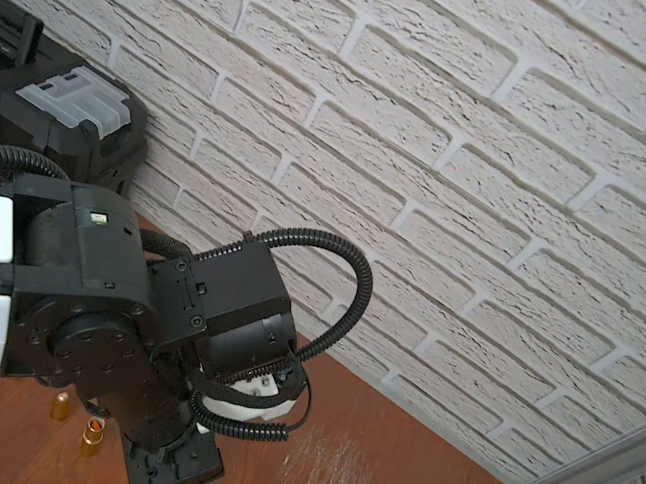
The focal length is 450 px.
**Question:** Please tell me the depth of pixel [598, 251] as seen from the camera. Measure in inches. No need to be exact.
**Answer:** Roughly 23 inches

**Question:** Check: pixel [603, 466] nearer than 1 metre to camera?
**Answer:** Yes

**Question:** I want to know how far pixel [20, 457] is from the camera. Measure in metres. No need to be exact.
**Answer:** Roughly 0.39 metres

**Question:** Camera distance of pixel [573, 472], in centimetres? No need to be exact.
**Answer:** Roughly 71 centimetres

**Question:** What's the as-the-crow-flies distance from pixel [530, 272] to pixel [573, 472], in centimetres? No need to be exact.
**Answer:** Roughly 31 centimetres

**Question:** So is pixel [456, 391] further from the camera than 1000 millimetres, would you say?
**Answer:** No

